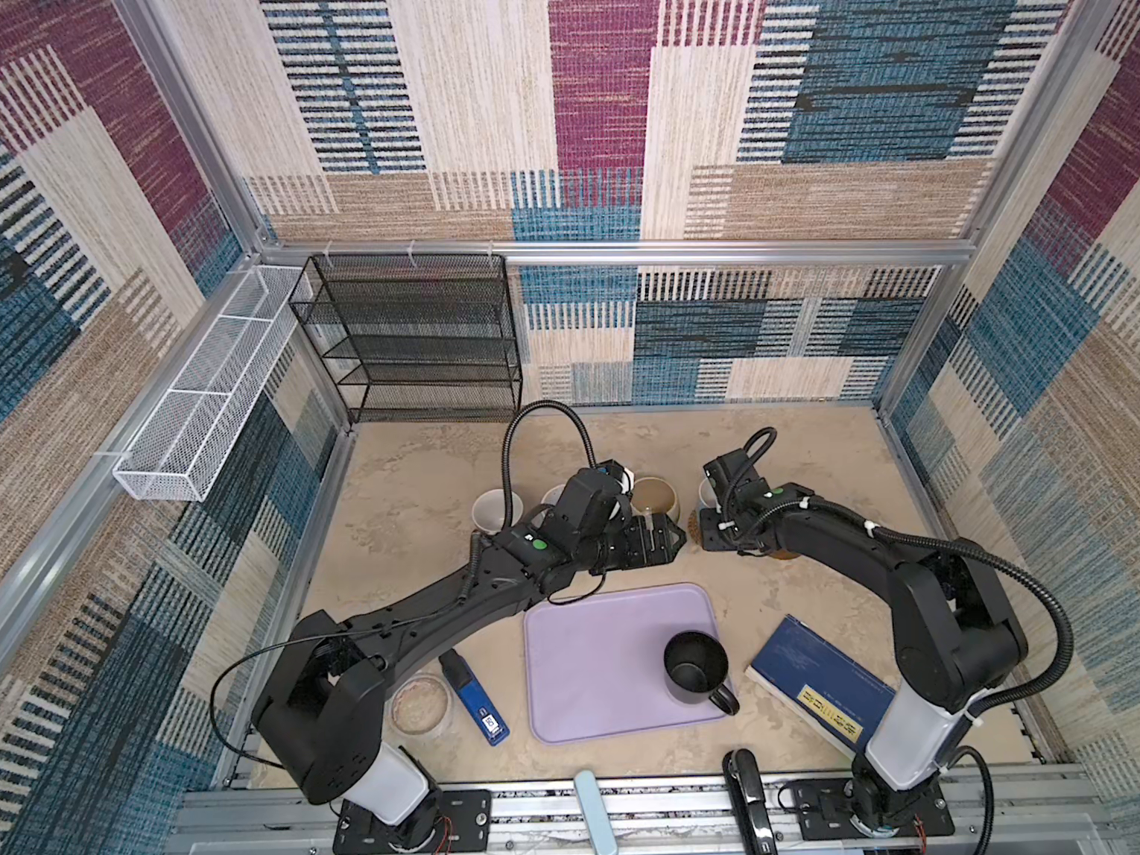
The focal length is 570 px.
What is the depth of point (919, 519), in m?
1.05
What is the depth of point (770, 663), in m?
0.87
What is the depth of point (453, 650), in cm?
84.1
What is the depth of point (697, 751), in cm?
80.6
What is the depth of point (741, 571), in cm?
98.9
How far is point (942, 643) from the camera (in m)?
0.48
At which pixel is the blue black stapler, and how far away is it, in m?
(489, 712), 0.799 m
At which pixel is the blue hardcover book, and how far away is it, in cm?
(805, 673), 85.9 cm
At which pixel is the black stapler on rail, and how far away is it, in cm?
(739, 765), 74.3 cm
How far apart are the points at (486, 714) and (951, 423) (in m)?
0.96
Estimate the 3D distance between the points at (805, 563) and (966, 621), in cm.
48.5
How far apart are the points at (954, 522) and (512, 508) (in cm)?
85.1
